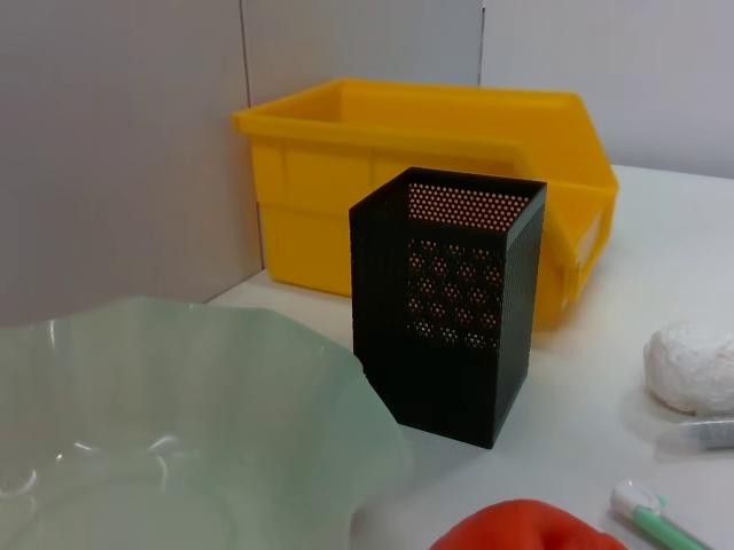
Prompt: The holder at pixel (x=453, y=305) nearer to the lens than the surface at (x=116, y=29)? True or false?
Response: True.

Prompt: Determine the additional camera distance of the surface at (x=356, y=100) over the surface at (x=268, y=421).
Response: 8.5 inches.

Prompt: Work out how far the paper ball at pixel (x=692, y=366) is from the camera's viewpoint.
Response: 12.8 inches.

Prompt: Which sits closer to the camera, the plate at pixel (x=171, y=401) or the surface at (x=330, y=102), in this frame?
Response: The plate at pixel (x=171, y=401).

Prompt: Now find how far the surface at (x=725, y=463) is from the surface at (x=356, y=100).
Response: 13.6 inches.

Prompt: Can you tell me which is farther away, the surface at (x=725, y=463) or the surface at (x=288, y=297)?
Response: The surface at (x=288, y=297).

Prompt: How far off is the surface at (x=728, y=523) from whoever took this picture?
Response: 11.1 inches.

